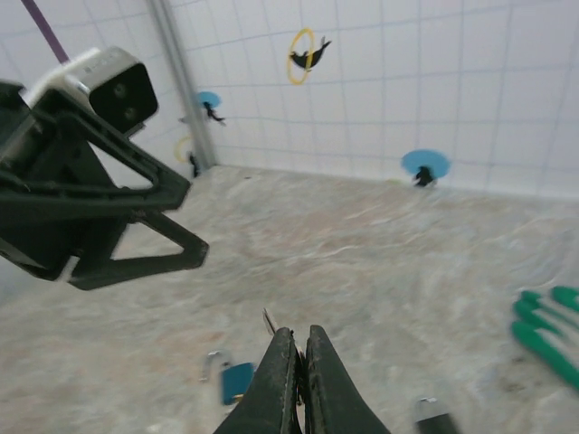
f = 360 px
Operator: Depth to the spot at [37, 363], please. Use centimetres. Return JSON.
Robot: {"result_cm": 45.5}
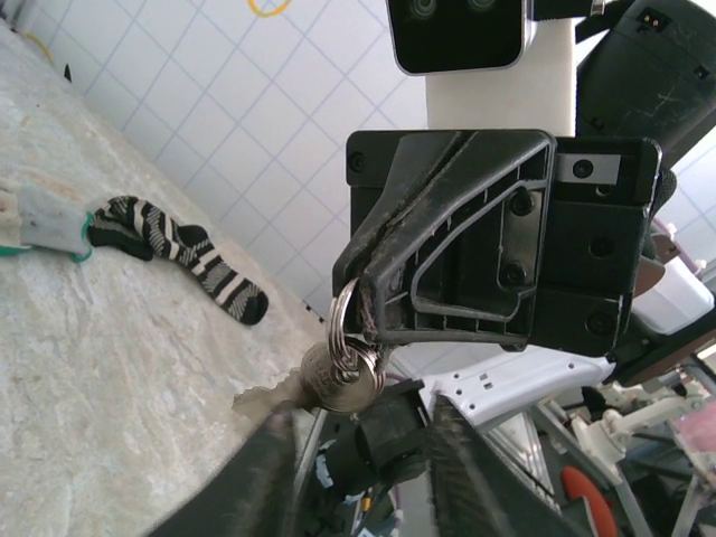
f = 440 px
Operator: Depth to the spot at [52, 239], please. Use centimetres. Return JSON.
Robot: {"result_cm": 41.7}
